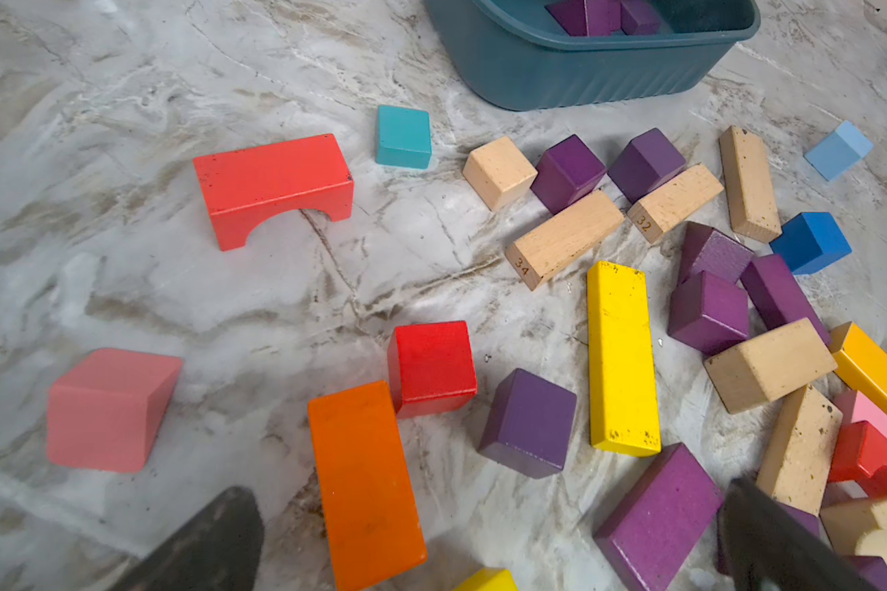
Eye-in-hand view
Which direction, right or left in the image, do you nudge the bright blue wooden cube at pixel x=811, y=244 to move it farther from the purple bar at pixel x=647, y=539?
Right
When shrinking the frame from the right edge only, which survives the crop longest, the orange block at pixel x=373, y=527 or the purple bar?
The orange block
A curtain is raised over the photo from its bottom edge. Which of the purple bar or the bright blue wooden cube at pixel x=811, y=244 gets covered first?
The purple bar
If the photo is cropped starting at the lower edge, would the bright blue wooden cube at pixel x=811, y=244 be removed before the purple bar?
No
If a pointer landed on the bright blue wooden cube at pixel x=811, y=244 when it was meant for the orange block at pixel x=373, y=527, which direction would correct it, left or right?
Left
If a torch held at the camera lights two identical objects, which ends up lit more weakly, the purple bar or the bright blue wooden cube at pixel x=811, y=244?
The bright blue wooden cube
